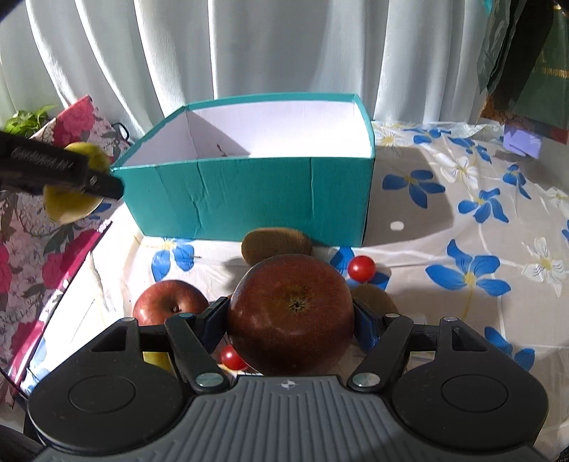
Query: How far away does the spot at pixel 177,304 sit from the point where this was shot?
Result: 0.197 m.
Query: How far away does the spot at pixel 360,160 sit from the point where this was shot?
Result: 0.207 m.
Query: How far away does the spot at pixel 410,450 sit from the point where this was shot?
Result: 0.033 m.
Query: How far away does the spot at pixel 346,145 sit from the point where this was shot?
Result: 0.405 m.
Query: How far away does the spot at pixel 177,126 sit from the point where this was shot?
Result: 0.380 m.
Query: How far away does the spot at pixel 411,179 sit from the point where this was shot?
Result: 0.365 m.
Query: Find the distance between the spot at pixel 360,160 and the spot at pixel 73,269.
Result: 0.394 m.
